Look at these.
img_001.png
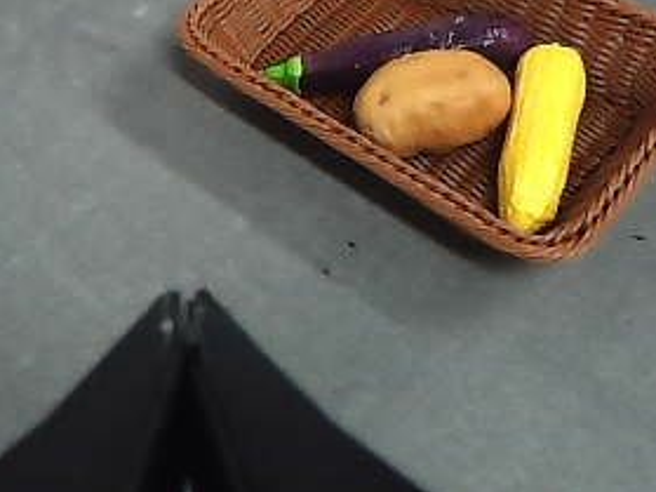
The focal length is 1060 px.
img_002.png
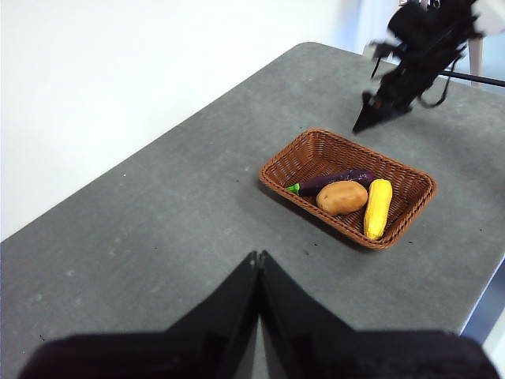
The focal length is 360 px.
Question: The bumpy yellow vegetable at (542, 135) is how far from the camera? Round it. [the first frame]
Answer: Around 25 inches

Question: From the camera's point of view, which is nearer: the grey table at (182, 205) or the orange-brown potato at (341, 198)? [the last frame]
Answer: The orange-brown potato

